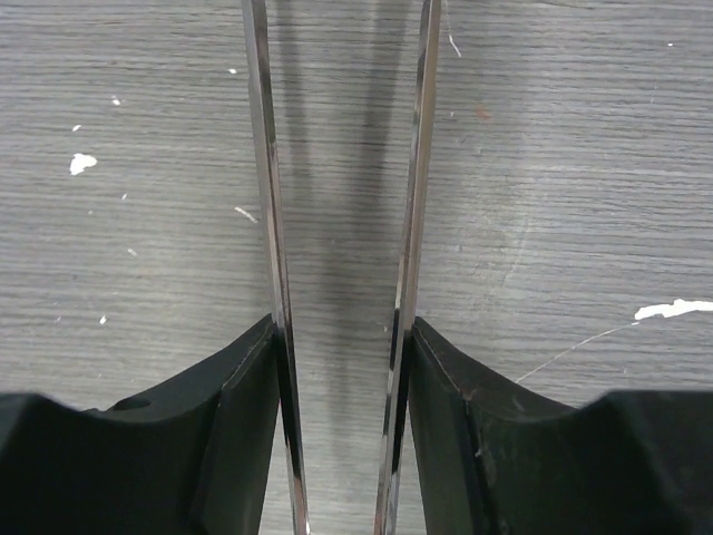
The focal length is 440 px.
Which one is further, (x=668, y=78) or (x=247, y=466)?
(x=668, y=78)

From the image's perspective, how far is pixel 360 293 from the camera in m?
0.172

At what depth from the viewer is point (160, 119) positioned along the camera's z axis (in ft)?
0.521

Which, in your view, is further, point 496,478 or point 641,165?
point 641,165

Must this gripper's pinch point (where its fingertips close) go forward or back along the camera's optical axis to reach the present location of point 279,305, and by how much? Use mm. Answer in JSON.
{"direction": "forward", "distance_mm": 24}

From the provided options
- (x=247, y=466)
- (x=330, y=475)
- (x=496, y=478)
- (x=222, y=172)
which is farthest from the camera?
(x=330, y=475)

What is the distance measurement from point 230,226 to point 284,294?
34 millimetres

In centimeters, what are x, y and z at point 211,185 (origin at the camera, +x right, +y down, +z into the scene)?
(-5.2, -3.3, 16.4)

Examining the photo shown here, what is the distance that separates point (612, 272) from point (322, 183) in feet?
0.377

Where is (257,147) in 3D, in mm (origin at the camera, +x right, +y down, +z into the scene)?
(-34, -46, 160)

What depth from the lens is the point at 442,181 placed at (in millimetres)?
160

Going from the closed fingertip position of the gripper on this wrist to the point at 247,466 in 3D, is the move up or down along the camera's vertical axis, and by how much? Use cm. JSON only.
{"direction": "down", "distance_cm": 2.5}

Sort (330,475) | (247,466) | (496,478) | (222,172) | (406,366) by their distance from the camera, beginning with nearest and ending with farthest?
(496,478) → (247,466) → (406,366) → (222,172) → (330,475)

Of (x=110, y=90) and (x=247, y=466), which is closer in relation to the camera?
(x=247, y=466)

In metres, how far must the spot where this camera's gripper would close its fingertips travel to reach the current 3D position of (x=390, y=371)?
0.042

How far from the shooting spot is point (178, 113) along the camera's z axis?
15.8 cm

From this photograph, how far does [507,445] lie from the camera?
5.3 centimetres

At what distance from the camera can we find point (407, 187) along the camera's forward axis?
161mm

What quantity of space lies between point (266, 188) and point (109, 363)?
0.102 m

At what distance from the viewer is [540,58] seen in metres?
0.148

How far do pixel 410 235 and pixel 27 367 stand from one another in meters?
0.173

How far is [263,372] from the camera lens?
112 mm

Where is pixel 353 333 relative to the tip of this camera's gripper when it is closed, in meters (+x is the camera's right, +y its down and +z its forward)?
(0.003, 0.007, 0.027)

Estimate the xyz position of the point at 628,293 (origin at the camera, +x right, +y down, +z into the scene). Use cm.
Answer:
(10.7, 0.8, 16.7)

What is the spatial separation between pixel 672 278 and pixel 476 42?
0.376ft

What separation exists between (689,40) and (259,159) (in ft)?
0.498

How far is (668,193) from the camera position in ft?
0.516
